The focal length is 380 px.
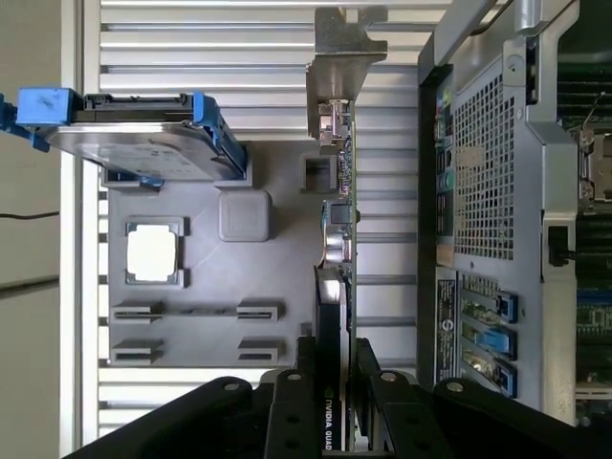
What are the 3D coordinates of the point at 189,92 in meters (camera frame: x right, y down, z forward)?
(-0.110, -0.133, 0.354)

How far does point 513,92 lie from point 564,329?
12.8 centimetres

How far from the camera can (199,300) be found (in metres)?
0.345

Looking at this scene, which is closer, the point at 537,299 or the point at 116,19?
the point at 537,299

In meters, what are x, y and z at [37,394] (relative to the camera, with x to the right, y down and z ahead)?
(-0.845, 0.506, 1.175)

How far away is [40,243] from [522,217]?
136.3 centimetres

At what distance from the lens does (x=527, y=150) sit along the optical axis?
19.4 cm

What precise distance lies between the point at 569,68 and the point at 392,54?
15.5 cm

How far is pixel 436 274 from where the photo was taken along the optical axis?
0.333m

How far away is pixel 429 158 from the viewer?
0.330 m

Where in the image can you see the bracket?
(340, 57)

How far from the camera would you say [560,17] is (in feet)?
0.645

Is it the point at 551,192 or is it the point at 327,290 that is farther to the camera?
the point at 551,192

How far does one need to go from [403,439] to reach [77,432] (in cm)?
39.3

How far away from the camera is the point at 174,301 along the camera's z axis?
0.345 meters

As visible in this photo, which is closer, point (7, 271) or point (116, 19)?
point (116, 19)

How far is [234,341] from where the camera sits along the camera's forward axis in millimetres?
345

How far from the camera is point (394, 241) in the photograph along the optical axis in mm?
352
